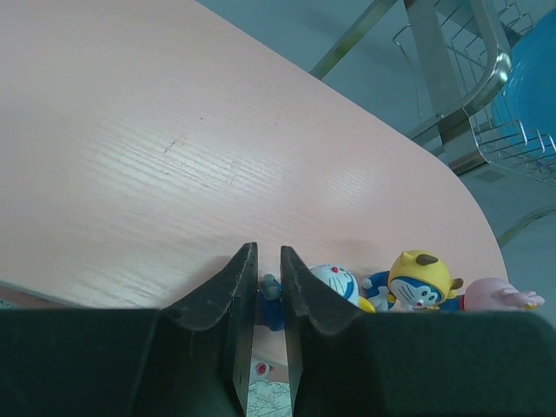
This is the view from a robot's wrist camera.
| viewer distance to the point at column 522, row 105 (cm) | 43.2 |
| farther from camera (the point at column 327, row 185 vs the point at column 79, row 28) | point at column 327, row 185 |
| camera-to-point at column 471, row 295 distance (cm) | 19.1 |
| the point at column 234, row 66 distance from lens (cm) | 19.7 |
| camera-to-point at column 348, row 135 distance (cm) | 22.6 |
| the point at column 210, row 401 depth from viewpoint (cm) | 6.1 |
